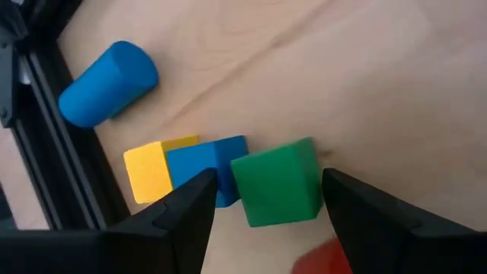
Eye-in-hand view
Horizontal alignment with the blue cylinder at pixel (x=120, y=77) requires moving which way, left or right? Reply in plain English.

Hmm, left.

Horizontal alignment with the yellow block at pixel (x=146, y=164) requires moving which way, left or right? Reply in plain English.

Hmm, left.

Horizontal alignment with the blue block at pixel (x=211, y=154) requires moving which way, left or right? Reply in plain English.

Hmm, left.

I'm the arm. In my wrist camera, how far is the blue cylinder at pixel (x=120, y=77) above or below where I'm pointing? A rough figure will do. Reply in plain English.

It's 4 centimetres up.

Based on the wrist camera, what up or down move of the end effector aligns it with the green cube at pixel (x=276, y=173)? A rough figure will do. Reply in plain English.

Around 1 centimetre up, I think.

